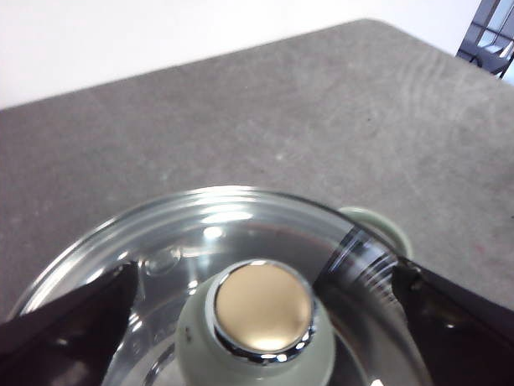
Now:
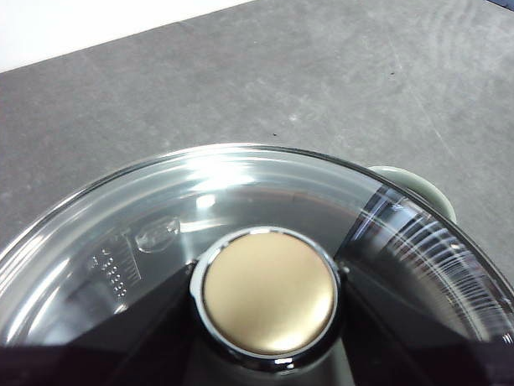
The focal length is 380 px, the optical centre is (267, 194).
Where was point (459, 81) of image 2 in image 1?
[427, 129]
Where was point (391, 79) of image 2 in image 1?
[367, 125]
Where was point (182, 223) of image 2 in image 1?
[184, 251]
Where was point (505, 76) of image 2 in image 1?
[468, 125]
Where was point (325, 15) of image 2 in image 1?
[310, 65]
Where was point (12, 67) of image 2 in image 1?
[22, 101]
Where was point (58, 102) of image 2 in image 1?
[65, 136]
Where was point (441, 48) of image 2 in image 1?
[412, 98]
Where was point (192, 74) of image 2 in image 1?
[189, 114]
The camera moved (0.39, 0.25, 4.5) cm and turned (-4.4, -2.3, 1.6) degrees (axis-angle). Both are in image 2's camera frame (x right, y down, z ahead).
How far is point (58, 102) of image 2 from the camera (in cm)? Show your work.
Match in image 1: (65, 136)
Lens distortion: small
Corrected for the turn = (65, 136) rotated by (4.4, 2.3, -1.6) degrees = (80, 113)
Parallax in x = 80 - 58 = 22 px
Pixels from centre = 80 - 267 = -187 px
Depth = (focal length * move right - pixels from centre * move ahead) / parallax = (380 * 0.39 - (-187) * 4.5) / 22 = (148.2 - (-841.5)) / 22 = 989.7 / 22 = 45.0 cm
